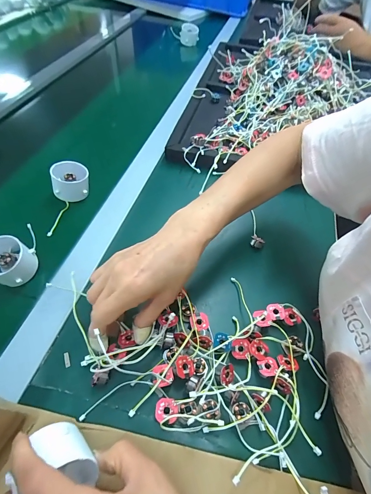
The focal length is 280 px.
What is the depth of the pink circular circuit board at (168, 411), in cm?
24.5
